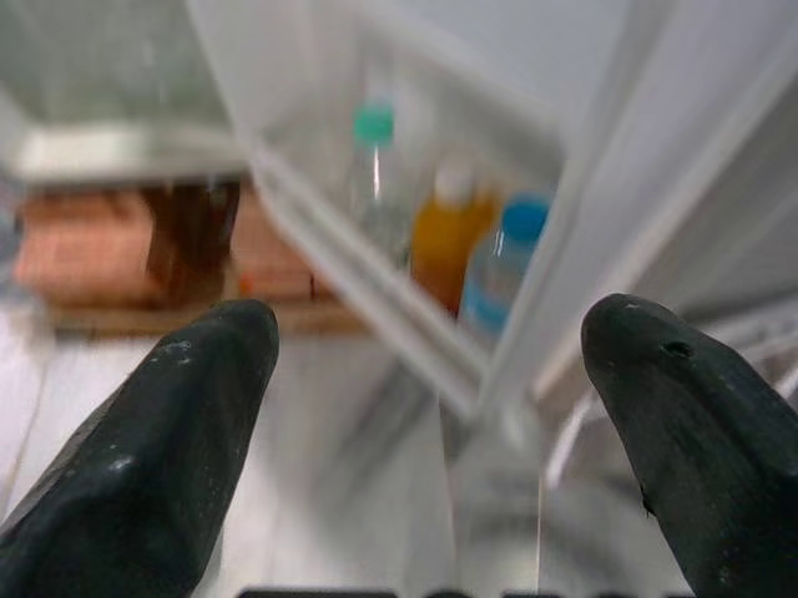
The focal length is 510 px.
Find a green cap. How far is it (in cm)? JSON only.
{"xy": [372, 127], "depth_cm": 36.6}
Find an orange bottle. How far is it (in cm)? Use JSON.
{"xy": [442, 243], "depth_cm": 38.3}
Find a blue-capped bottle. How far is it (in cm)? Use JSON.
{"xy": [500, 258], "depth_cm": 33.1}
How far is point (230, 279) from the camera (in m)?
0.885
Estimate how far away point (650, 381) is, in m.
0.078
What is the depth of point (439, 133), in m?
0.376
